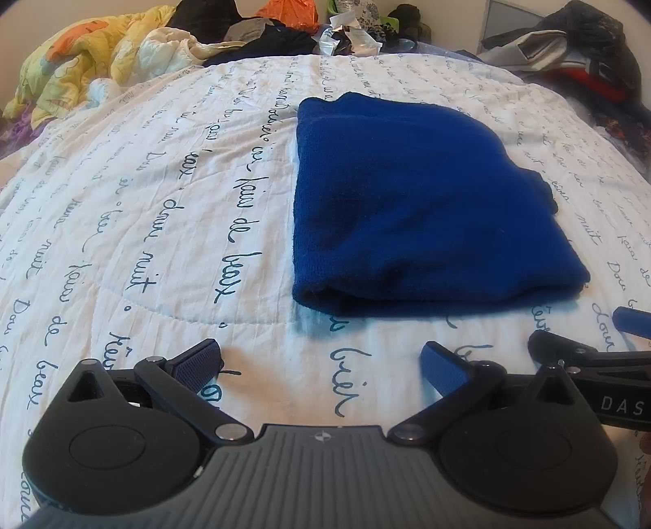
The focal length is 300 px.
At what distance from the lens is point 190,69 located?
54.3 centimetres

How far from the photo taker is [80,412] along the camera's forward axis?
0.052 metres

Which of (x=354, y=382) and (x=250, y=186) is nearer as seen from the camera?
(x=354, y=382)

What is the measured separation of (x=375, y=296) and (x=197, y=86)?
518mm

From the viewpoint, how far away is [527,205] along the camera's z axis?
0.176 metres

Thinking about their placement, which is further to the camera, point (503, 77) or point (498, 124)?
point (503, 77)

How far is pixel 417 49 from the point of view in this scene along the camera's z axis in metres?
0.774

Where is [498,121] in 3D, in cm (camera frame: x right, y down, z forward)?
(26.3, -22.4, 35.2)

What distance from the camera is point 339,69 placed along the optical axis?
48.4 centimetres

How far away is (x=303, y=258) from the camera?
5.88 inches

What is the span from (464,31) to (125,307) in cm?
277.1

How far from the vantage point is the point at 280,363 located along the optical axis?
0.464ft

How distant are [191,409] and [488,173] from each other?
237mm

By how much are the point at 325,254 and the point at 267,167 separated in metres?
0.133

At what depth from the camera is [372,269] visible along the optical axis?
0.146 metres

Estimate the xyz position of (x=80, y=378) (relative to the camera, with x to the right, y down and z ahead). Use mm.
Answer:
(-77, 34, 70)

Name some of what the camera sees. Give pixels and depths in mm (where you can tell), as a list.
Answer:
- script-printed bedspread (121, 195): 230 mm
- yellow comforter (85, 68)

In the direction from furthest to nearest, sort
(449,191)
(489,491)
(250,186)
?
(250,186), (449,191), (489,491)
